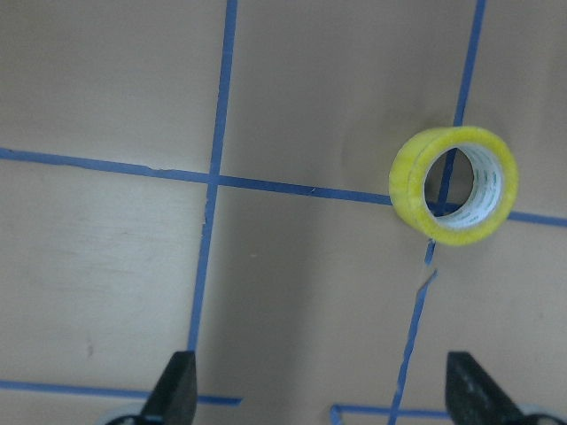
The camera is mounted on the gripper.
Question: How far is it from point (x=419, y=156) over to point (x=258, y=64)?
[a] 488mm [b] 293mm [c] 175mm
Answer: [c] 175mm

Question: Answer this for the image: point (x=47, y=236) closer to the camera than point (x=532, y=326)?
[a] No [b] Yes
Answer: [b] Yes

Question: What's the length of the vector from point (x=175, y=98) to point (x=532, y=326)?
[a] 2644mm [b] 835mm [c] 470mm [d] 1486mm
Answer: [c] 470mm

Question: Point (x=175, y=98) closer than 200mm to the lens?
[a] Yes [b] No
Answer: [b] No

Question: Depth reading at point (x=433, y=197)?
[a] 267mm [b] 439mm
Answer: [b] 439mm

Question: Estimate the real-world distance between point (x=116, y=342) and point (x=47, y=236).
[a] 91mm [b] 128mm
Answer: [b] 128mm

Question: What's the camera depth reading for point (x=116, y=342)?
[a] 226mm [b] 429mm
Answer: [b] 429mm

